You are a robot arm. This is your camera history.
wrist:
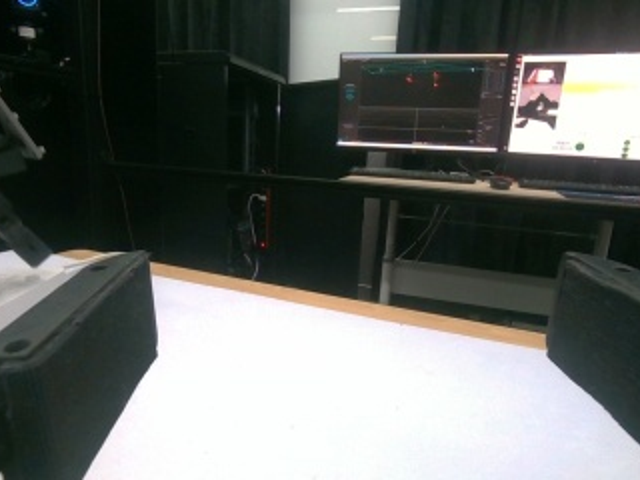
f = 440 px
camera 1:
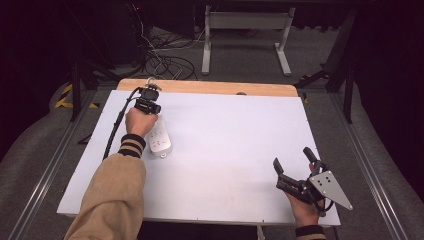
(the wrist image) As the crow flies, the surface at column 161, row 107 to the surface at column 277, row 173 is 0.8 m.
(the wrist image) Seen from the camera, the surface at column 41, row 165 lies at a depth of 1.5 m.
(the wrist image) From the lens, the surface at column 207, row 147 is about 1.8 m away.
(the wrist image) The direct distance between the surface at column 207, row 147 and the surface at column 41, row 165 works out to 0.6 m.
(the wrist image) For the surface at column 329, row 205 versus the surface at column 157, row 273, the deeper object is the surface at column 329, row 205.
